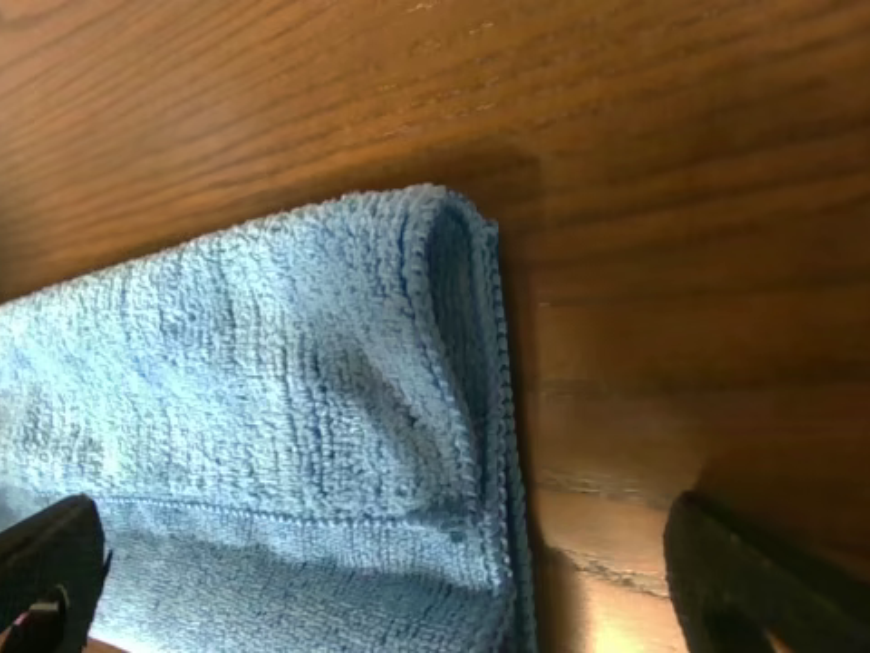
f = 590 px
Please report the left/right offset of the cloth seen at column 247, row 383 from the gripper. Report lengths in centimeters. 3.1 centimeters to the left.
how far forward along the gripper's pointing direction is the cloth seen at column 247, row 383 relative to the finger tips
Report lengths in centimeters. 4.8 centimeters.
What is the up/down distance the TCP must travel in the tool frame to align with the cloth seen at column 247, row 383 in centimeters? 0.1 centimeters up.
